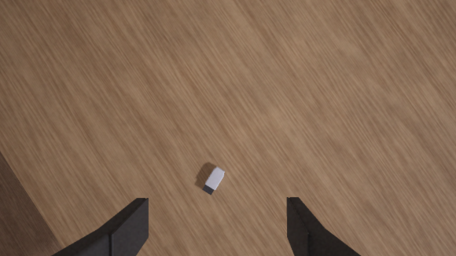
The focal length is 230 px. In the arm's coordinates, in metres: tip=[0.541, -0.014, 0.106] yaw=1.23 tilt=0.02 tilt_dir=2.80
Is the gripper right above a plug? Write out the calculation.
Plug: at (213, 180)
Where the gripper would land: (229, 151)
Gap right in the image ≈ -0.022 m
Gap up in the image ≈ -0.037 m
Image right, in the arm's axes = (cos(yaw), sin(yaw)) = (cos(1.23), sin(1.23)) = (0.334, 0.942)
Image up, in the arm's axes = (-sin(yaw), cos(yaw)) = (-0.942, 0.334)
Move = gap right × image right + gap up × image up = -0.022 × (0.334, 0.942) + (-0.037) × (-0.942, 0.334) = (0.028, -0.033) m
Target = tip + move = (0.541, -0.014) + (0.028, -0.033) = (0.569, -0.047) m
Distance to move = √(0.028² + (-0.033)²) = 0.043 m
Lined up (within 0.02 m)? 0.043 ≥ 0.02, so no
